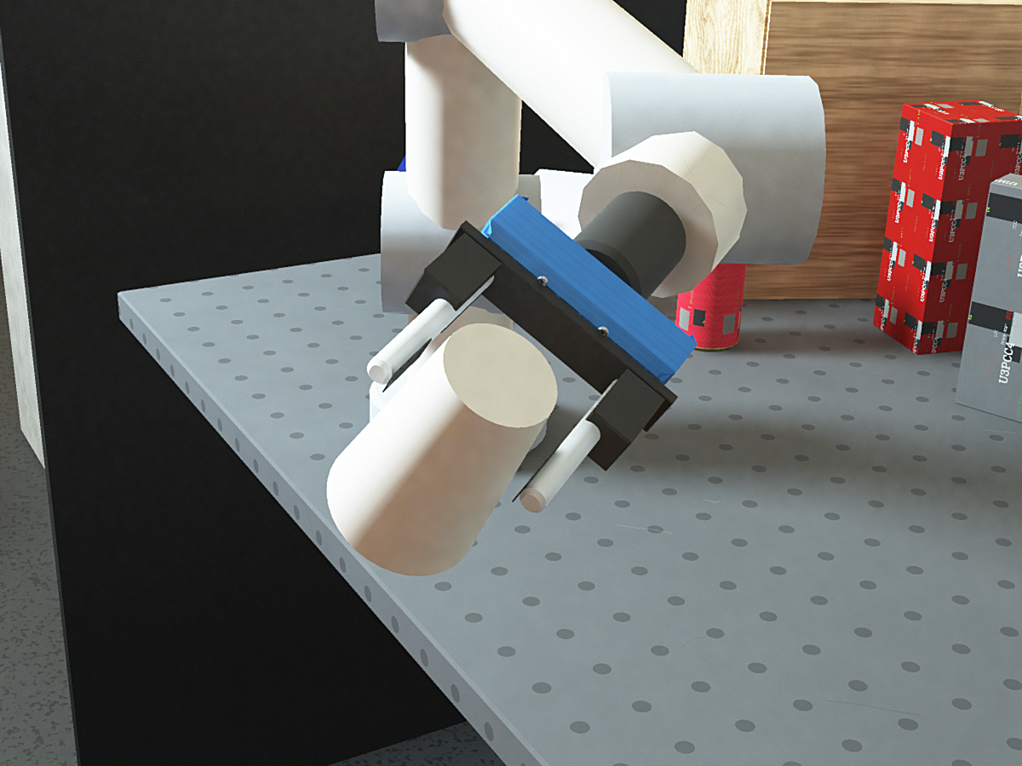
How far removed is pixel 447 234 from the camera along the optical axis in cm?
95.0

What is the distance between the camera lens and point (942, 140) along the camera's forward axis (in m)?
1.15

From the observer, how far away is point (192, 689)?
190.0 cm

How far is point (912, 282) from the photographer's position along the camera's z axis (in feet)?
3.96

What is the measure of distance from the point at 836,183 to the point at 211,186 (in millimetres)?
731

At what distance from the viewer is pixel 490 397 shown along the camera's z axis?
0.53m

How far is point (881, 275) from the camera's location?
1252mm

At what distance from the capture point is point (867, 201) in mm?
1291

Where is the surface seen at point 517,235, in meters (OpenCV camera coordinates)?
(0.003, -0.064, 0.637)

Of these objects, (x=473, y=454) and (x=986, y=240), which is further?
(x=986, y=240)

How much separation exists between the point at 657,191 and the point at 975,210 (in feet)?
1.87

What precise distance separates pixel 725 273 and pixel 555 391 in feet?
2.13

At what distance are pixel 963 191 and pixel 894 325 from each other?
13.4 cm

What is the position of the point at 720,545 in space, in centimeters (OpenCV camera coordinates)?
(13.0, 10.1, 91.4)

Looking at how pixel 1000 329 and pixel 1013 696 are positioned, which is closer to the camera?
pixel 1013 696

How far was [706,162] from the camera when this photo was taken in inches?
27.39

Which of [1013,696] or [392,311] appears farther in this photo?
[392,311]
